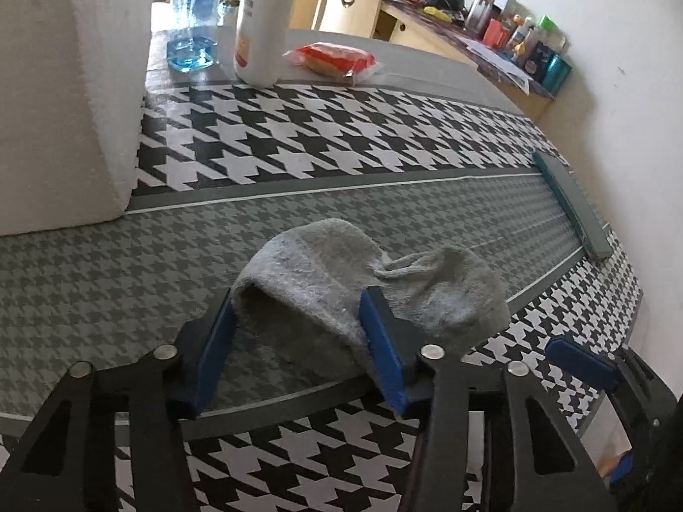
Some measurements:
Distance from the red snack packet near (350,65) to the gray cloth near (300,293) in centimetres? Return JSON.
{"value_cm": 24.1}
